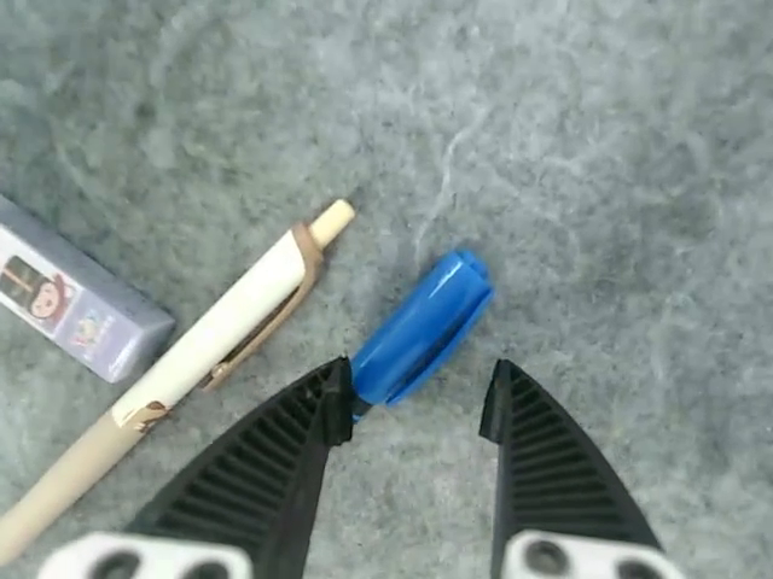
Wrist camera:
<question>For a two-finger grasp, how wide is the blue-capped pen at (423, 325)?</question>
<answer>roughly 16 mm</answer>
<question>How much distance separates the camera from the blue-capped pen at (423, 325)?</question>
<answer>roughly 122 mm</answer>
<question>Give me the range from the camera to the beige pen at (216, 349).</question>
<answer>roughly 131 mm</answer>
<question>The length of the blue-capped pen at (423, 325) is what?</question>
<answer>roughly 43 mm</answer>
<question>How far back from the lens is the small grey eraser box at (71, 308)?</question>
<answer>roughly 131 mm</answer>
